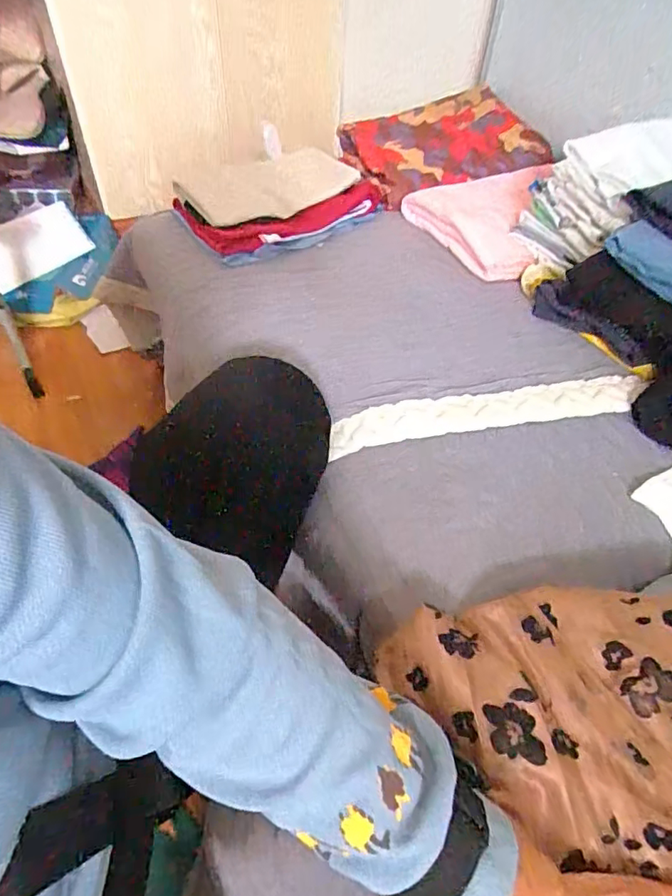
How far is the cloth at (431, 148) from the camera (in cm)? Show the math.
Opposite edges: (338, 130), (552, 160)
Real size ≈ 36.0 cm
Size in the image = √((552 − 338)² + (160 − 130)²) = 216 px
Focal length ≈ 540 px
Distance = focal length × real size / size in the image = 540 × 36.0 / 216 = 90.0 cm
